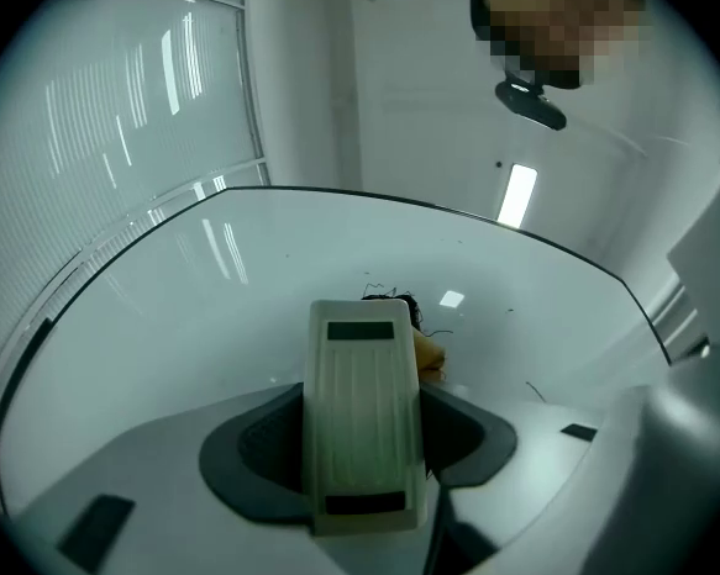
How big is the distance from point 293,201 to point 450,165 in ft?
5.722

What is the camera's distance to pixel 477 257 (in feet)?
0.732

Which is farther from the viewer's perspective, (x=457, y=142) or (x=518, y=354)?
(x=457, y=142)

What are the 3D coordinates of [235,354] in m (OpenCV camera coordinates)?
(-0.094, 0.050, 0.119)

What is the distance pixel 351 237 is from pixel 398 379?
198mm

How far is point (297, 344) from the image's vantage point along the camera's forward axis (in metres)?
0.129

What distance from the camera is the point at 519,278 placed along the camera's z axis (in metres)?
0.197

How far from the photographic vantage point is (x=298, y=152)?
122.8 cm

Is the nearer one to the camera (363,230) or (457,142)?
(363,230)

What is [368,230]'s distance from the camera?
0.256m

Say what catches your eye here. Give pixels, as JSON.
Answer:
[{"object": "dark scribble", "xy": [387, 295]}]

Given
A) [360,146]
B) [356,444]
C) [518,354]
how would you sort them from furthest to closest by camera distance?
[360,146] → [518,354] → [356,444]

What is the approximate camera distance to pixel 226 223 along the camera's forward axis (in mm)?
280

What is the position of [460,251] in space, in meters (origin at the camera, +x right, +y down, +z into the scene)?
(0.133, -0.049, 0.230)

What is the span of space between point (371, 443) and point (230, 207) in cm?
46.2

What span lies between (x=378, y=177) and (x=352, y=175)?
28.7 centimetres

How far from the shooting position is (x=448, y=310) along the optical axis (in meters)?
0.156

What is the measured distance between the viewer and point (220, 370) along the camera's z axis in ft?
0.356
